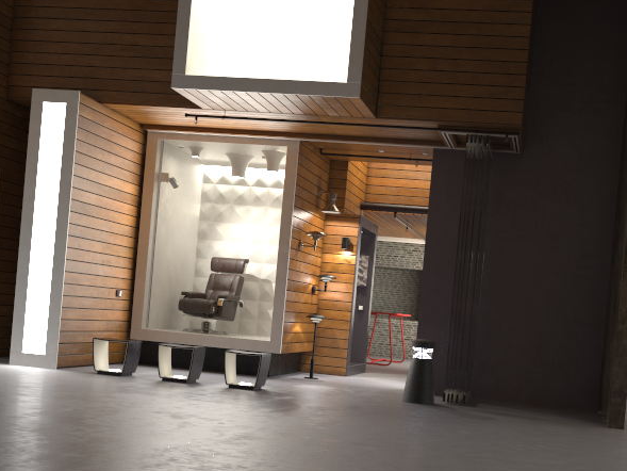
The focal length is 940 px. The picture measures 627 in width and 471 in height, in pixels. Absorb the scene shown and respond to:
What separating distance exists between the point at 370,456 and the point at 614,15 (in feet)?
24.7

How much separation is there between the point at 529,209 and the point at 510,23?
229 cm

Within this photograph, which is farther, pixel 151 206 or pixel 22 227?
pixel 151 206

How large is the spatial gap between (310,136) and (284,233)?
1239 mm

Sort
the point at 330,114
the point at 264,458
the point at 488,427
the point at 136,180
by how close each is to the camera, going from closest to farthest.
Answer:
the point at 264,458, the point at 488,427, the point at 330,114, the point at 136,180

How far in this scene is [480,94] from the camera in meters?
10.3

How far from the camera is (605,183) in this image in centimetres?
1120

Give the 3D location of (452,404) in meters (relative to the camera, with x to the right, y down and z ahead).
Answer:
(1.54, 1.86, 10.25)

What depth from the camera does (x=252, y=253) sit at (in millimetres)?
13767

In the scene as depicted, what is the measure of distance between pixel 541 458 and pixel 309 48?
660cm

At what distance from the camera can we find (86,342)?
11315 mm

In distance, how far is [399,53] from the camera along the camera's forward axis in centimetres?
1052

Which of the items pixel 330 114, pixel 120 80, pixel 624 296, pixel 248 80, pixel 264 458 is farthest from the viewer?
pixel 120 80

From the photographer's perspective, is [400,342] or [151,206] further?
[400,342]

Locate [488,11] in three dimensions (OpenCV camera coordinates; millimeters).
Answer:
(1889, -2407, 10329)

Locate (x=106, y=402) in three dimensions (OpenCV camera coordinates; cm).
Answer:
(-170, 137, 782)

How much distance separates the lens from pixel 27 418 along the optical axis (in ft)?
21.3

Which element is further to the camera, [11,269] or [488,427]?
[11,269]

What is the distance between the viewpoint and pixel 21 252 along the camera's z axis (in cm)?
1084

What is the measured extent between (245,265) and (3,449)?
8227mm

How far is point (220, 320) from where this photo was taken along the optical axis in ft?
45.3

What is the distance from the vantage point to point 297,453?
585 cm

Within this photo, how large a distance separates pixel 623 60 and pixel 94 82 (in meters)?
6.24
